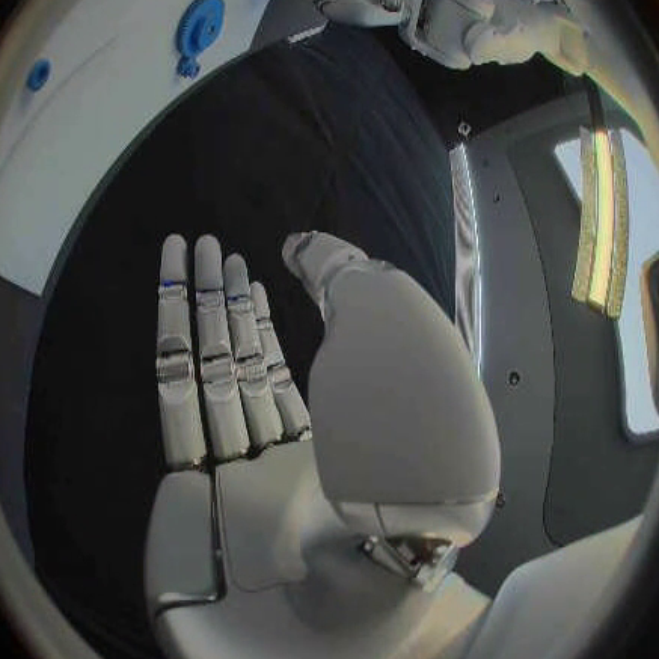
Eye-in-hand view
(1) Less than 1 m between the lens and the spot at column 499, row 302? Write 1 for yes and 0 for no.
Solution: 0
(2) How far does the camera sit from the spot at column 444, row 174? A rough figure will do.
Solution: The camera is 1.7 m from the spot at column 444, row 174.
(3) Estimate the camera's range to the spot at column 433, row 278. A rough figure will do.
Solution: Somewhere near 1.3 m.
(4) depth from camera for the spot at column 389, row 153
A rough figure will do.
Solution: The depth is 1.0 m.
